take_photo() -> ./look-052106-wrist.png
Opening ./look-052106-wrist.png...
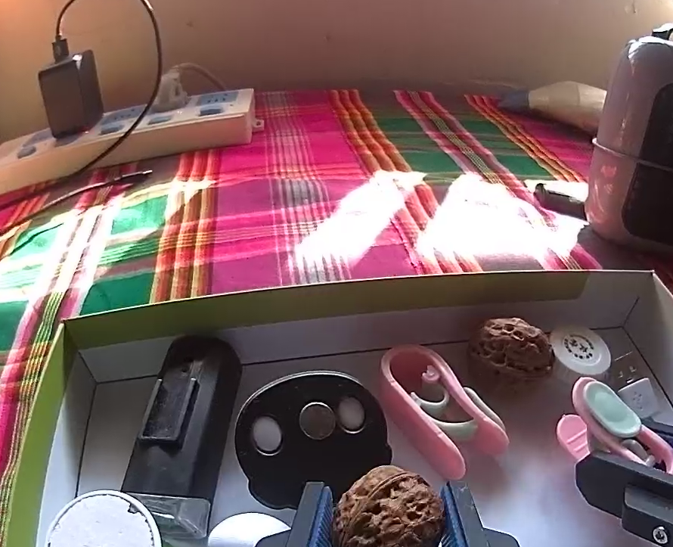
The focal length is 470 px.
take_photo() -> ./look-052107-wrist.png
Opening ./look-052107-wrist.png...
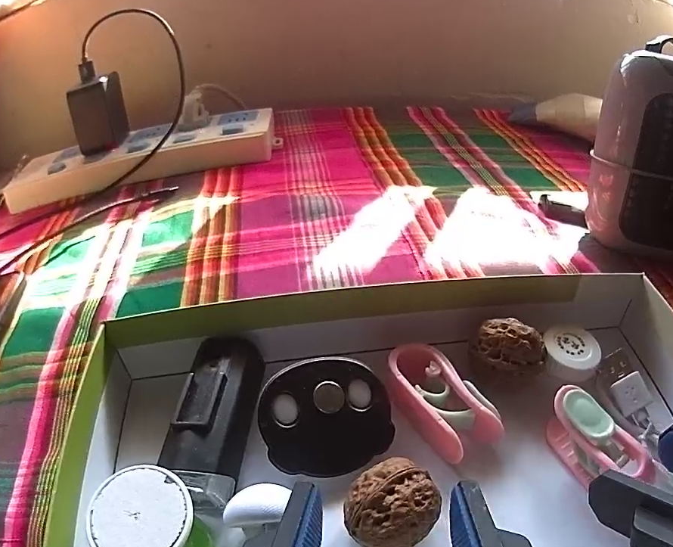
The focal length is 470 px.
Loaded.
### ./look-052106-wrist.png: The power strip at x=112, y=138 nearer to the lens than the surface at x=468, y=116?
yes

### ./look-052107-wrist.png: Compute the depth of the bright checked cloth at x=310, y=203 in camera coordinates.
307 mm

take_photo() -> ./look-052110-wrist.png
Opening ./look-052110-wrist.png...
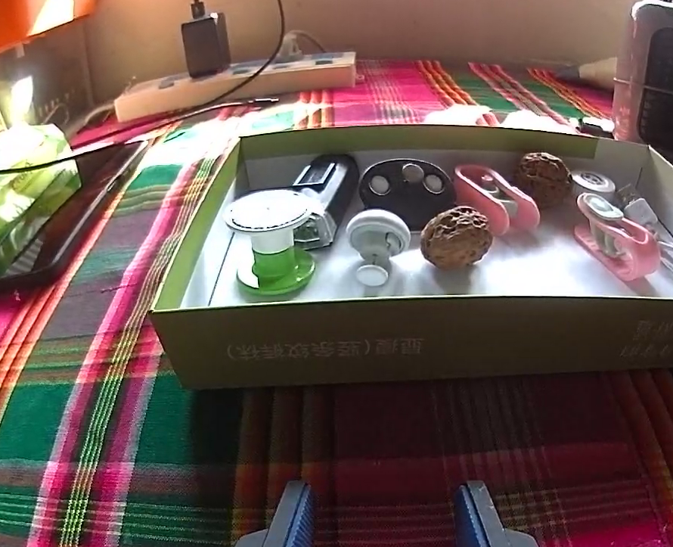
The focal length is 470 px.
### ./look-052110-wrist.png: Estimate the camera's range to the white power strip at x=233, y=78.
434 mm

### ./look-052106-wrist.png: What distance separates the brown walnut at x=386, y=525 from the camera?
92 mm

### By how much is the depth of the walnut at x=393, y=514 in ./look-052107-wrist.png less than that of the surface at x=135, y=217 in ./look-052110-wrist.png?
147 mm

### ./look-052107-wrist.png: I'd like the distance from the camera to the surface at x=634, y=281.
187 mm

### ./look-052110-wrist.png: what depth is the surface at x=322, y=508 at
118 mm

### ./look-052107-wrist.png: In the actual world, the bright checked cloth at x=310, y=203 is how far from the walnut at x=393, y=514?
224 mm

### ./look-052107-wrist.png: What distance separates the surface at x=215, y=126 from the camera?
381 mm

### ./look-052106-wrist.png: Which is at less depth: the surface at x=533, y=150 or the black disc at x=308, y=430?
the black disc at x=308, y=430

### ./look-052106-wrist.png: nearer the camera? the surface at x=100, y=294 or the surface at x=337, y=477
the surface at x=337, y=477

